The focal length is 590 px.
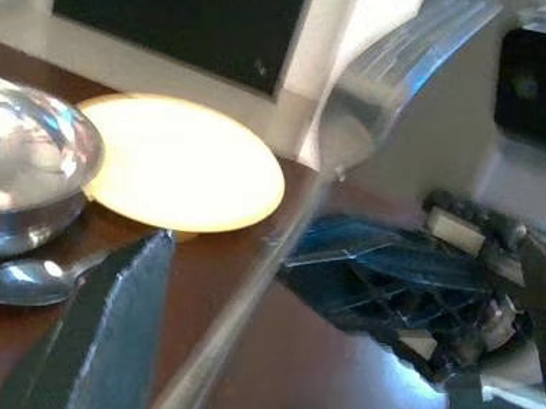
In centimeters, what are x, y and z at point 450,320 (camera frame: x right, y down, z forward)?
(5.2, 3.4, 17.6)

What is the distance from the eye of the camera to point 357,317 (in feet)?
0.528

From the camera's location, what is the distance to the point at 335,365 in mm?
403

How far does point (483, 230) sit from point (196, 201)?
0.366 meters

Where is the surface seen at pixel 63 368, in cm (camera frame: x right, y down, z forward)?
(-2.5, 1.9, 7.1)

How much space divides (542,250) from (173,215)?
0.397 metres

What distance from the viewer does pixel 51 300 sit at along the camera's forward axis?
0.365 m

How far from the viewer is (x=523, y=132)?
0.622 ft

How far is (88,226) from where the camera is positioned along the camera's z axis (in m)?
0.444

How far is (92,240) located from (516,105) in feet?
1.083

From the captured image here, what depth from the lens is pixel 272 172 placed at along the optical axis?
579 mm

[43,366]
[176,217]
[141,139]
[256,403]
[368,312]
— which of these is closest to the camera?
[43,366]

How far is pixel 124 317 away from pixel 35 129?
1.282 ft

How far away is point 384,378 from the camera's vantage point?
0.409 metres

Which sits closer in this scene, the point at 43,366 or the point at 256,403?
the point at 43,366

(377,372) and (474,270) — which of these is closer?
(474,270)

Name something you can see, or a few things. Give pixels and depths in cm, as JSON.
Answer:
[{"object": "spoon", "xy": [32, 279], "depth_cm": 37.4}]

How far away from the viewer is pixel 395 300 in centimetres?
16.1
